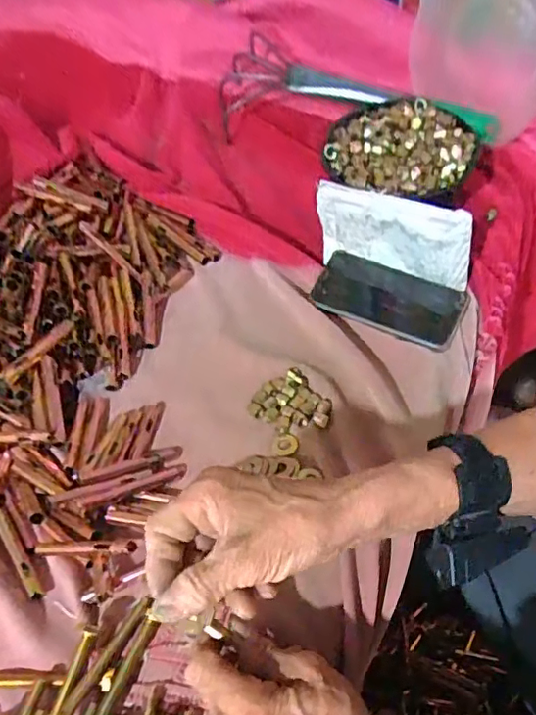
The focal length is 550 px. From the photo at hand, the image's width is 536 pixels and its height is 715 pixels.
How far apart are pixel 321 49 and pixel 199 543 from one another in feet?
2.457

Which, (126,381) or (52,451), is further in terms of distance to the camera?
(126,381)

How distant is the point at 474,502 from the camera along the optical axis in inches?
12.90

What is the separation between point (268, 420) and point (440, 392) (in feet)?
0.552

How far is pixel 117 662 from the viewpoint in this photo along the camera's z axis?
0.391 meters

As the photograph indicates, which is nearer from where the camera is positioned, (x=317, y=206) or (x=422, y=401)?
(x=422, y=401)

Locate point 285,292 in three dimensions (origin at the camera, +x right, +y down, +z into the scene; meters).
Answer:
(0.028, -0.055, 0.630)

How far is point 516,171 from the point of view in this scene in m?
0.732

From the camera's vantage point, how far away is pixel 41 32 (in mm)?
894

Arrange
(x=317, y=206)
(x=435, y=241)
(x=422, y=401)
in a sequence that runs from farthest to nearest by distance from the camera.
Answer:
1. (x=317, y=206)
2. (x=435, y=241)
3. (x=422, y=401)

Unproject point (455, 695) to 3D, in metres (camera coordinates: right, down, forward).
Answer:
(0.225, 0.413, 0.564)

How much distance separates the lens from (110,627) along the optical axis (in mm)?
416

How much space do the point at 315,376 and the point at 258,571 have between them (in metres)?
0.282

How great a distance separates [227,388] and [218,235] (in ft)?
0.667

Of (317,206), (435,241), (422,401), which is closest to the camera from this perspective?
(422,401)

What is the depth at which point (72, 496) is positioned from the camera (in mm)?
466

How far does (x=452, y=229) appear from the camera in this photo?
0.577m

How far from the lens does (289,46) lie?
0.916 meters

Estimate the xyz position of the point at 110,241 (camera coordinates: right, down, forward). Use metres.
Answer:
(-0.155, -0.104, 0.724)

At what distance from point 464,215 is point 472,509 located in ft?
1.100

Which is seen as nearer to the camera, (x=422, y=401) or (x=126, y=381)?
(x=422, y=401)

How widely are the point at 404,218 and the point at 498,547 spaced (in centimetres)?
35.8

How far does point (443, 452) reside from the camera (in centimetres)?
33.9
